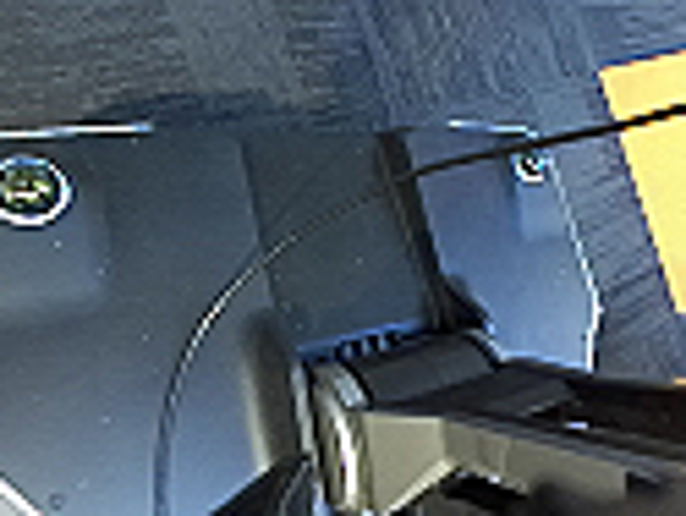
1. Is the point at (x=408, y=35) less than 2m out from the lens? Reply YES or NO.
YES
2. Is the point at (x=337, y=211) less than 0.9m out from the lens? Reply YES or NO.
YES
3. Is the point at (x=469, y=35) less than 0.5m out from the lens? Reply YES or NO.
NO
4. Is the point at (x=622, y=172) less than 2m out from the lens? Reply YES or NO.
YES
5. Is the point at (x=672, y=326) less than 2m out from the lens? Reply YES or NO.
YES
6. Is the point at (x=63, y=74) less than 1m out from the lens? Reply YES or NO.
YES
